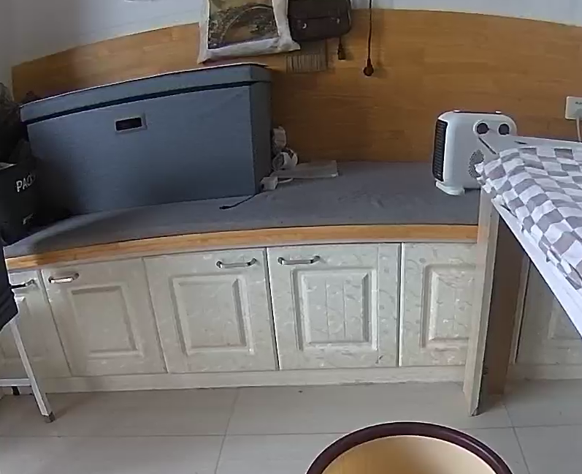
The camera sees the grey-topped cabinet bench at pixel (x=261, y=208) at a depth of 1.48m.
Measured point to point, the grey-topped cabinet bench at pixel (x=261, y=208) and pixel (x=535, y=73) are 1.05m apart.
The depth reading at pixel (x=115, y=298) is 1.52m.
